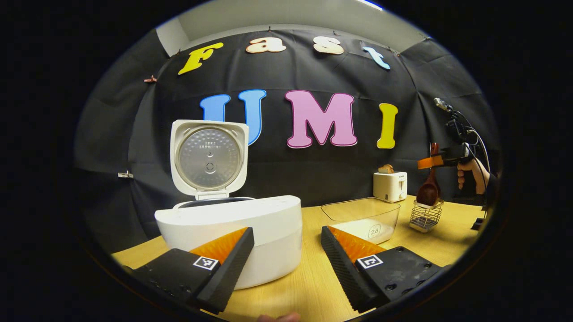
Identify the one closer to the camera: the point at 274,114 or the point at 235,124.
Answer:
The point at 235,124, I think.
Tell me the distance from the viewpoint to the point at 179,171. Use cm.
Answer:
The point at 179,171 sits about 31.4 cm away.
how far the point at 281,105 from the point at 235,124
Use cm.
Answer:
It comes to 27.8 cm.
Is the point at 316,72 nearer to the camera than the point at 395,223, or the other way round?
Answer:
That's the point at 395,223.
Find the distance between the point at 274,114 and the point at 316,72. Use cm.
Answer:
About 34.5 cm, straight-line.
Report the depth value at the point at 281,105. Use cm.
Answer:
Its depth is about 57.9 cm.
